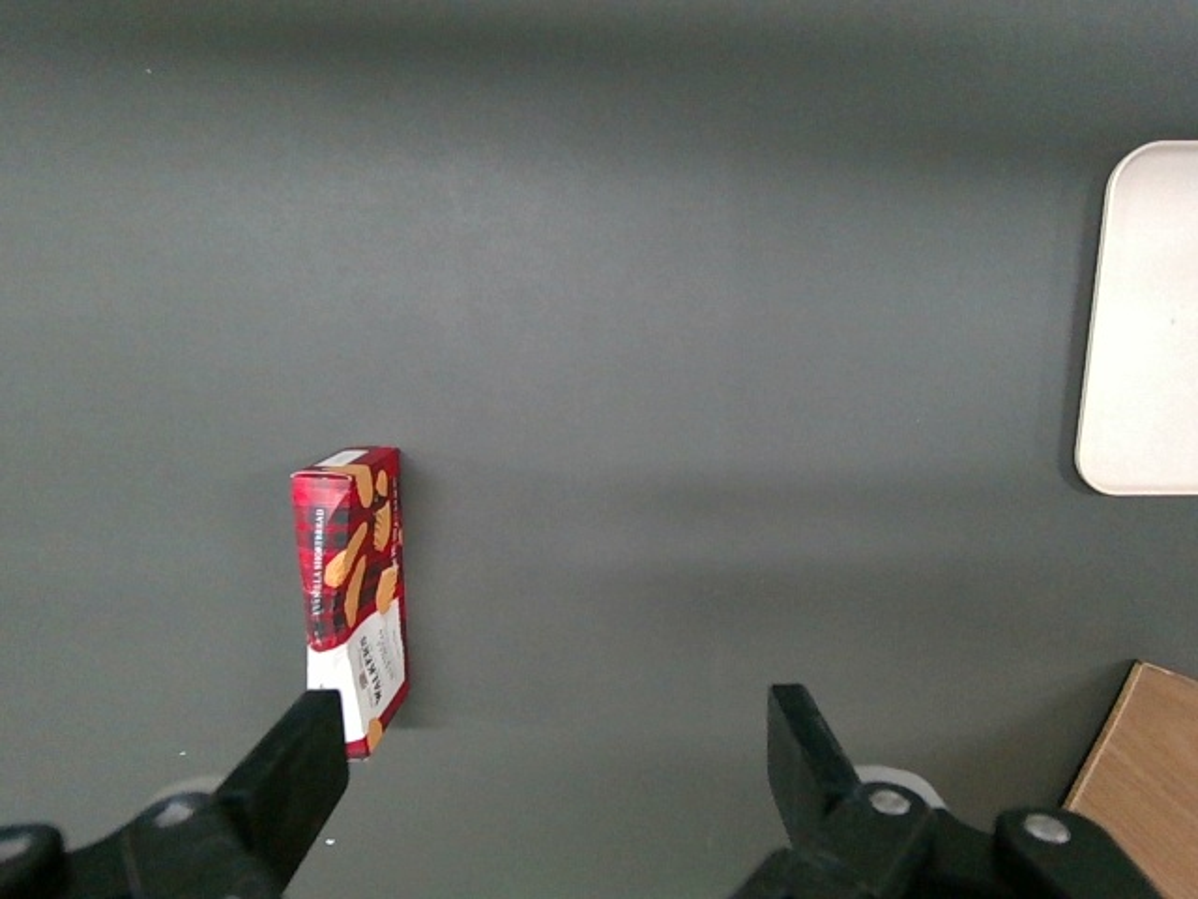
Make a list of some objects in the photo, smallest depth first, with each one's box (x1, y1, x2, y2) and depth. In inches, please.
1. red cookie box: [292, 446, 408, 759]; 17.8 in
2. brown wooden board: [1065, 661, 1198, 899]; 21.2 in
3. white plastic tray: [1076, 140, 1198, 494]; 21.5 in

